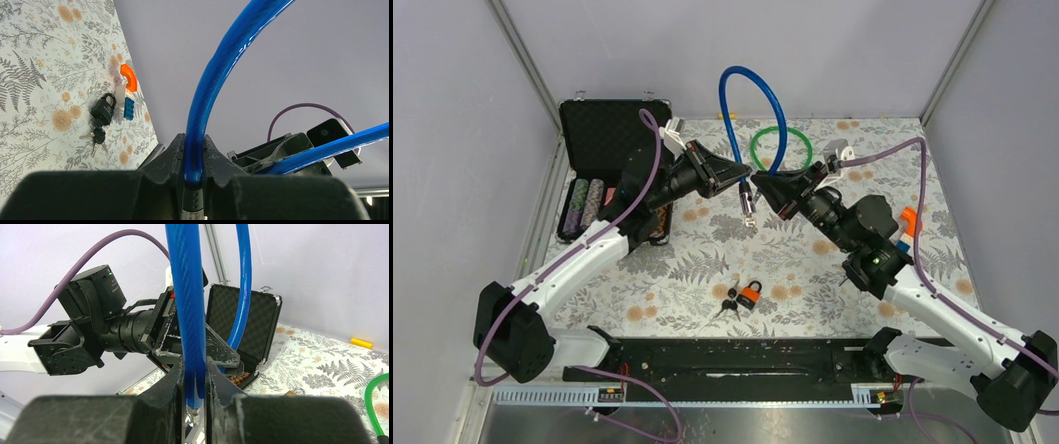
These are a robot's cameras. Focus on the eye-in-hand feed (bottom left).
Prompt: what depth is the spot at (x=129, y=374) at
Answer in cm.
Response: 83 centimetres.

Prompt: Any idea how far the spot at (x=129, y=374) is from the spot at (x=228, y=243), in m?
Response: 0.67 metres.

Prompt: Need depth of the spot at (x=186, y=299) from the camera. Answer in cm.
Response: 8 centimetres.

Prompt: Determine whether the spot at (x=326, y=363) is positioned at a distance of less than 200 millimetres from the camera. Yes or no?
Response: No.

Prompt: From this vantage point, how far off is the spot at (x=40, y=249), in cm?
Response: 55 centimetres.

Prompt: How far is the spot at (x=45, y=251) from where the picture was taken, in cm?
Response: 56 centimetres.

